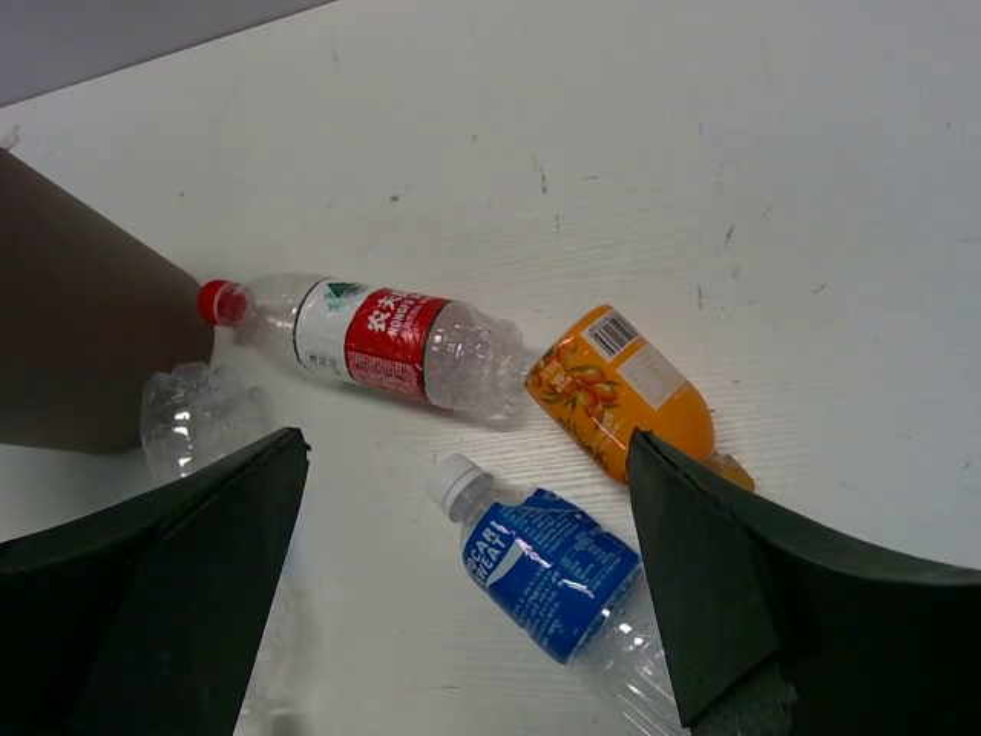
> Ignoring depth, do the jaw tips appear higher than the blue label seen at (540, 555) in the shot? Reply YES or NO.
YES
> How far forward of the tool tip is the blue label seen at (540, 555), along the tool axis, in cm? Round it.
Around 3 centimetres
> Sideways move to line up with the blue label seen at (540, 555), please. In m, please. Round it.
Right by 0.03 metres
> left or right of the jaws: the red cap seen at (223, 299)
Left
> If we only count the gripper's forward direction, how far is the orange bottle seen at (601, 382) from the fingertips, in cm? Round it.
Around 9 centimetres
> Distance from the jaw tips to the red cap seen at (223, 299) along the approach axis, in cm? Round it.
Around 21 centimetres
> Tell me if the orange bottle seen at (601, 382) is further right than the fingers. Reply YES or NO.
YES
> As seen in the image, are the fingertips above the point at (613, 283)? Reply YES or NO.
NO
